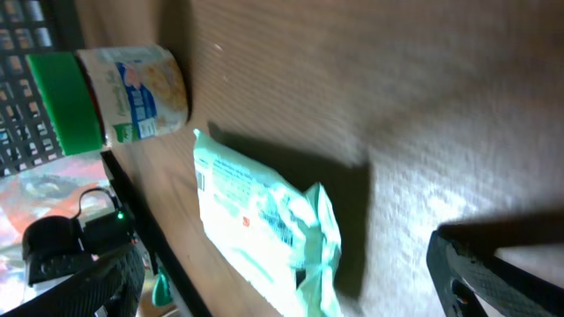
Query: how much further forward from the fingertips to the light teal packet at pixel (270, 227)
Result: 3.1 centimeters
